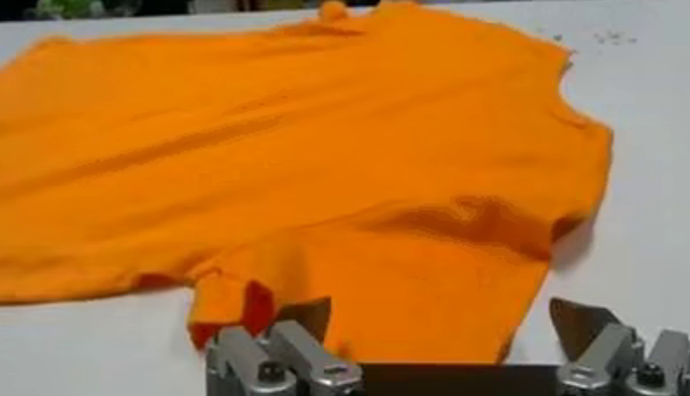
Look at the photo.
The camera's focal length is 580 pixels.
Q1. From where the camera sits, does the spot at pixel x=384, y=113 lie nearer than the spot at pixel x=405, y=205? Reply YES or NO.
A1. NO

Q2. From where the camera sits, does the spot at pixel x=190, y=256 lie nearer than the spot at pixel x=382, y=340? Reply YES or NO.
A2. NO

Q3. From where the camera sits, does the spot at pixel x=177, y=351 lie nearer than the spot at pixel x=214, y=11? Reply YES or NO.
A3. YES

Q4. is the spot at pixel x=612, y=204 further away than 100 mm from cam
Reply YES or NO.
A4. YES

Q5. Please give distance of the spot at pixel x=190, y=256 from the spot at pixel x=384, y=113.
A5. 195 mm

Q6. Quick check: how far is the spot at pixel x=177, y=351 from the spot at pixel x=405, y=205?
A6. 129 mm

